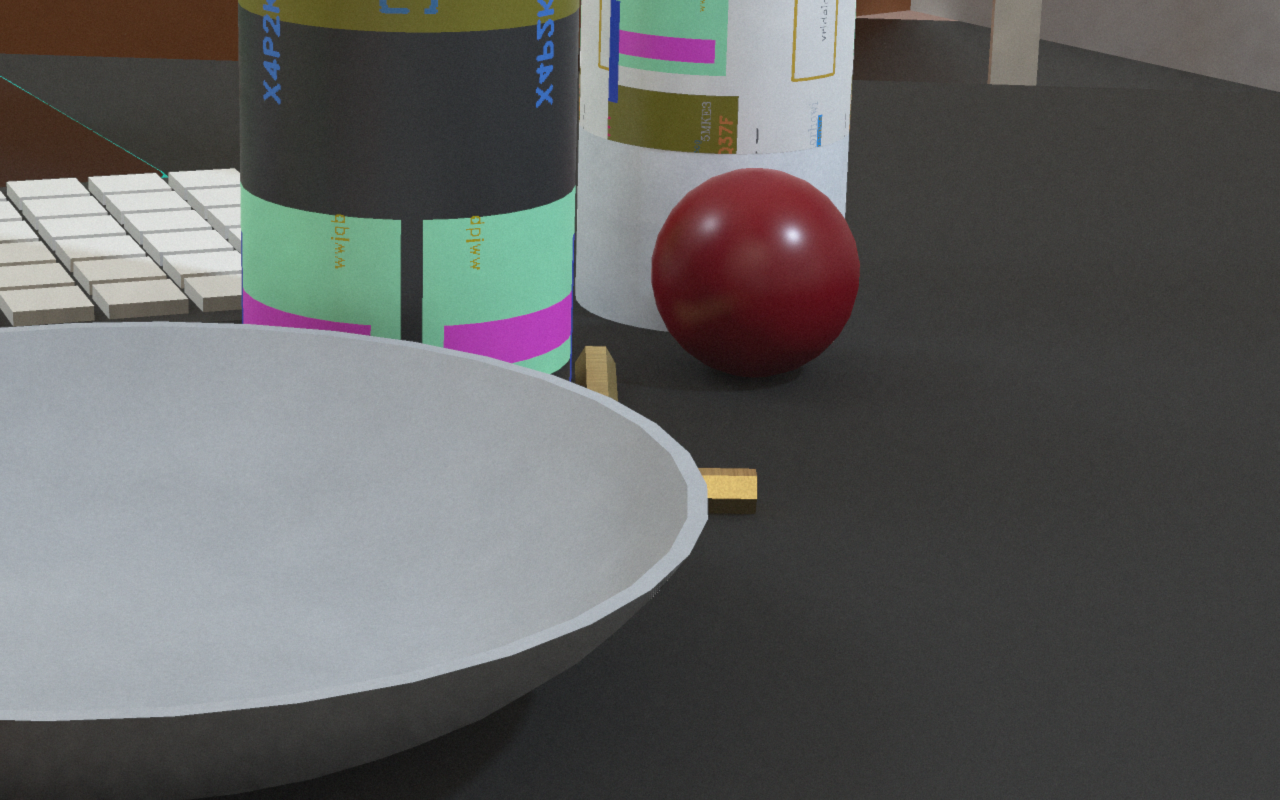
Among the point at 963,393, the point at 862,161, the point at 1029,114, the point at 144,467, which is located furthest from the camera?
the point at 1029,114

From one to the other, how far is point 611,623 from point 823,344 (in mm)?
209

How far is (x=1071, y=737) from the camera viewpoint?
442 mm

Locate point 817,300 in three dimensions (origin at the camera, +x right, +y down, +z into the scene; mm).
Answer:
(35, -20, 594)

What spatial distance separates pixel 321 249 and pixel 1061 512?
141 millimetres

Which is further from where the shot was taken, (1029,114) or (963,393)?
(1029,114)

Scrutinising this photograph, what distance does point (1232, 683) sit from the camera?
463 mm

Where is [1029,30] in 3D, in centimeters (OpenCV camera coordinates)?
(48.4, -45.9, 369.5)

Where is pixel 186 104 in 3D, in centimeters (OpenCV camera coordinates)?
(-13.1, -8.5, 86.1)

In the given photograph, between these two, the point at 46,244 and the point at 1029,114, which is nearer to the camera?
the point at 46,244

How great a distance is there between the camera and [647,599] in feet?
1.362

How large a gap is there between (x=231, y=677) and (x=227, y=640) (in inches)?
0.58

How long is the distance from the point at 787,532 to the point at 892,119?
0.362 m

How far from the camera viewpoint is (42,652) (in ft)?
1.481

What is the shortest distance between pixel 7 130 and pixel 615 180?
21.4 cm

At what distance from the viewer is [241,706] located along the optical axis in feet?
1.193

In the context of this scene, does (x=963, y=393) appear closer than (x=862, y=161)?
Yes

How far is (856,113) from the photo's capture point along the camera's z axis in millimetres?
875

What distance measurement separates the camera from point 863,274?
2.286ft

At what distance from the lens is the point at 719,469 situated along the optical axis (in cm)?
53.4

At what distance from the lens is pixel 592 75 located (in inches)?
25.38

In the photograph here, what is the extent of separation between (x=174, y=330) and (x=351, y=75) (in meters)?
0.055

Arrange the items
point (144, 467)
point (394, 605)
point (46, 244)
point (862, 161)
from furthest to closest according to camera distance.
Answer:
1. point (862, 161)
2. point (46, 244)
3. point (144, 467)
4. point (394, 605)
